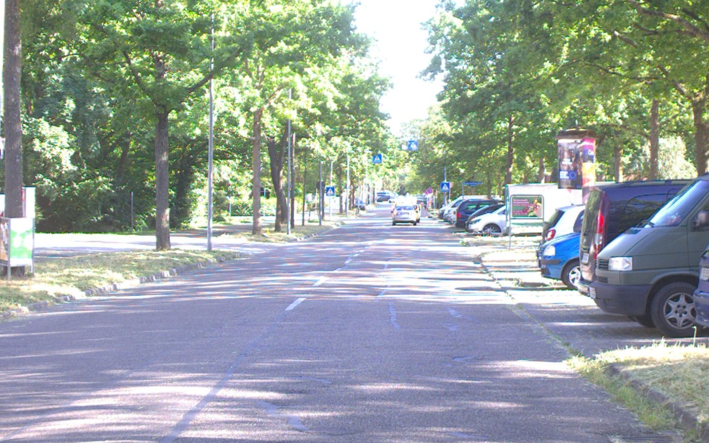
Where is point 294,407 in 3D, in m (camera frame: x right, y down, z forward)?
(-0.47, 1.44, 13.67)

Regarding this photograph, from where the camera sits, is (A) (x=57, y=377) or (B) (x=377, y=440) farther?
(A) (x=57, y=377)

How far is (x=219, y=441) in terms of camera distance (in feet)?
37.7

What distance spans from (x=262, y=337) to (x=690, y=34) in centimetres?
2437

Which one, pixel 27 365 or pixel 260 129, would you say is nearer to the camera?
pixel 27 365

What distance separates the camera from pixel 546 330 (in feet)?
71.6

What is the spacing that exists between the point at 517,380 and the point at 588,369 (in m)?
1.04

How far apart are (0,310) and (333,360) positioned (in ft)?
32.9

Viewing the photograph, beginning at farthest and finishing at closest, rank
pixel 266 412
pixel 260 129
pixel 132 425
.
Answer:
pixel 260 129
pixel 266 412
pixel 132 425

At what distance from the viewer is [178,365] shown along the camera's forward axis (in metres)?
17.3

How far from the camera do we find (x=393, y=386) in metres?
15.1

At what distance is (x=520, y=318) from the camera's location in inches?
953

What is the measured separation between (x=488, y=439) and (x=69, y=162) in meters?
63.2

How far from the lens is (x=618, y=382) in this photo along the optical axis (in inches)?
595

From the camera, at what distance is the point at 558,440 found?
468 inches

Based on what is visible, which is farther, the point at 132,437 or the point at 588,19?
the point at 588,19

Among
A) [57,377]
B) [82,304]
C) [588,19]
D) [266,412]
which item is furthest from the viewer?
[588,19]

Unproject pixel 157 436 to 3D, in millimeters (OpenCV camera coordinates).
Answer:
(-1326, 1436, 11800)

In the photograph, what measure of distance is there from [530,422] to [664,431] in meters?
0.98

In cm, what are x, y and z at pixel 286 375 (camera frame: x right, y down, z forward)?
(-62, 140, 1600)

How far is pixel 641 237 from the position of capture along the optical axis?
20588mm

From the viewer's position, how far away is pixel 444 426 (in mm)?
12480

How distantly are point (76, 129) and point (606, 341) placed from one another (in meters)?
57.3
